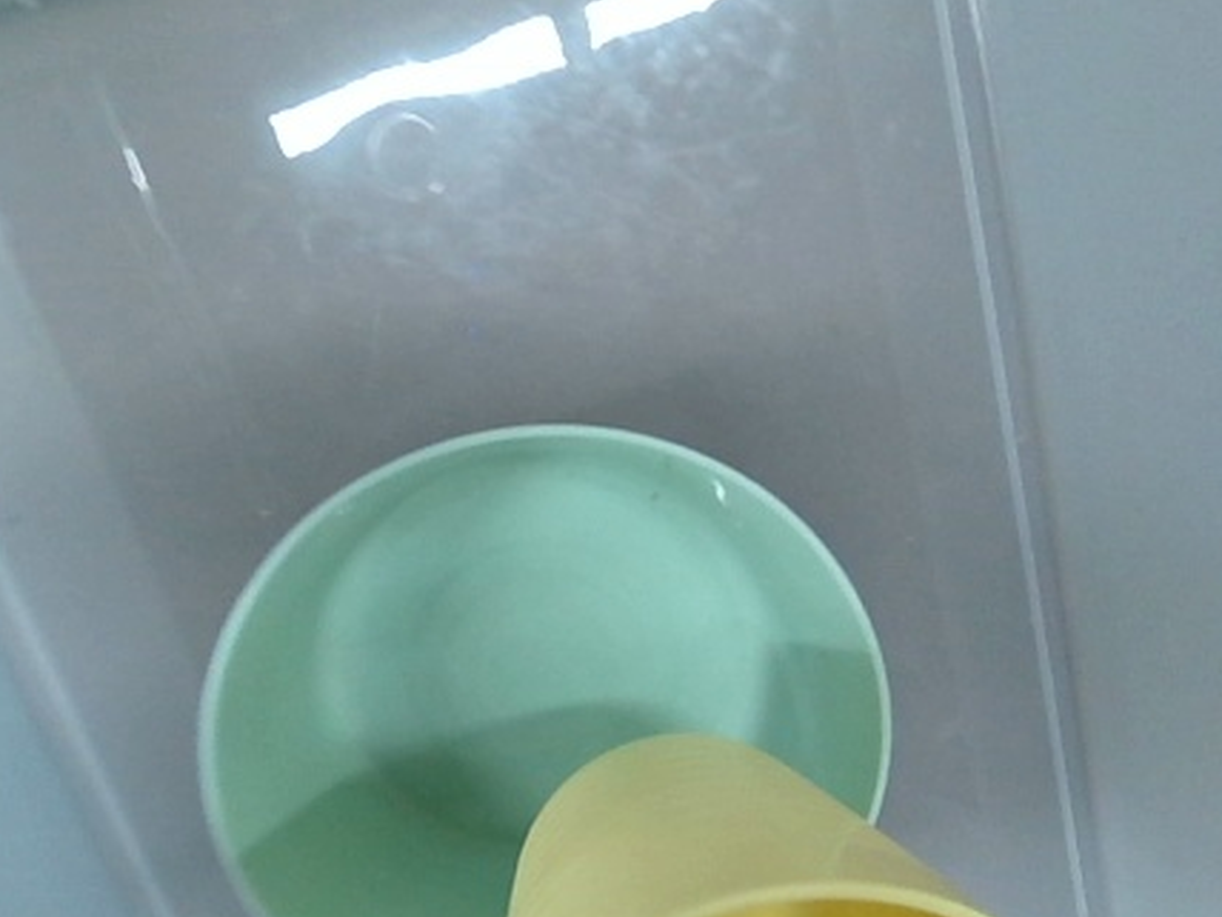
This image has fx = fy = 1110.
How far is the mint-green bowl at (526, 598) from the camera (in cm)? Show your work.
True size: about 12.9 cm
Opposite edges: (215, 829), (823, 551)
Size in pixels = sqrt((823 - 215)^2 + (829 - 551)^2) = 669 px
Distance = focal length * true size / size in pixels = 1110 * 12.9 / 669 = 21.4 cm
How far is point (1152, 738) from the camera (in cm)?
25.3
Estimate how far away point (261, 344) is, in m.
0.214
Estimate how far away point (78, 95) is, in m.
0.197
